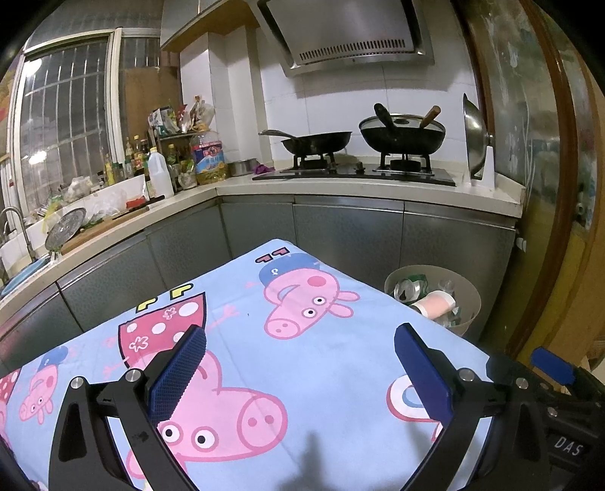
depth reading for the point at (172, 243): 80.5 centimetres
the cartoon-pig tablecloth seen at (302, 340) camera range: 31.8 centimetres
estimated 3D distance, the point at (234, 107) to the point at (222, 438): 154.1 centimetres
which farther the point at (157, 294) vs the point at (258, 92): The point at (258, 92)
